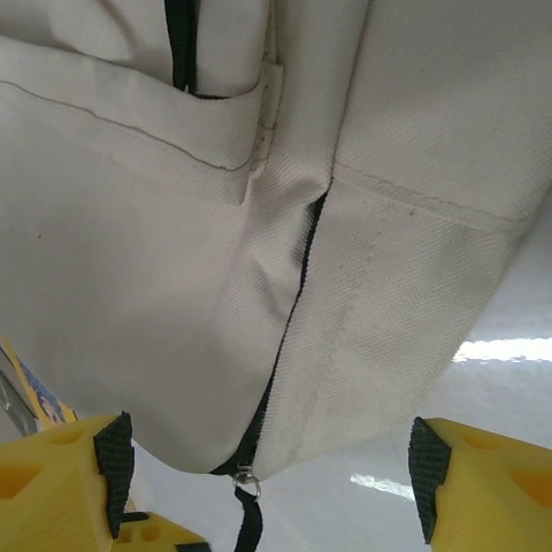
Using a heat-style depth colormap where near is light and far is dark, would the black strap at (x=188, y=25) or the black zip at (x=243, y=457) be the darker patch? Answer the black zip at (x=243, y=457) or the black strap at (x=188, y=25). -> the black zip
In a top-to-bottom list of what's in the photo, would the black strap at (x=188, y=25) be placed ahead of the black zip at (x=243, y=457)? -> yes
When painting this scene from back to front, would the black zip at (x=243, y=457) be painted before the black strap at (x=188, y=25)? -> yes
